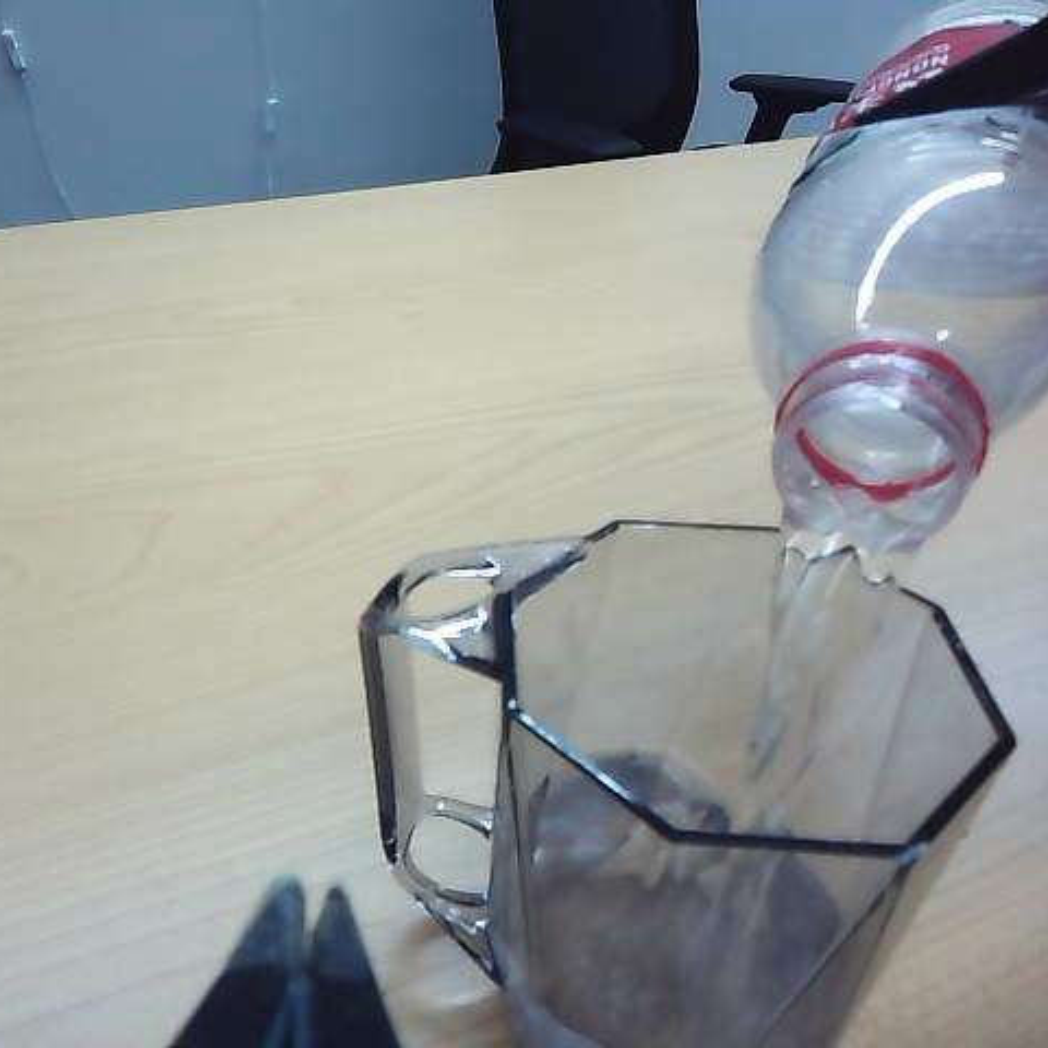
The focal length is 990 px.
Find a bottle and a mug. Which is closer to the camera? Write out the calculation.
Bottle: at (920, 300), depth ≈ 17.3 cm
Mug: at (754, 736), depth ≈ 21.4 cm
Comparison: 17.3 < 21.4
Closer: bottle
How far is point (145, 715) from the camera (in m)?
0.293
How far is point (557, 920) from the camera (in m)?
0.166
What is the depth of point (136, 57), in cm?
167.9
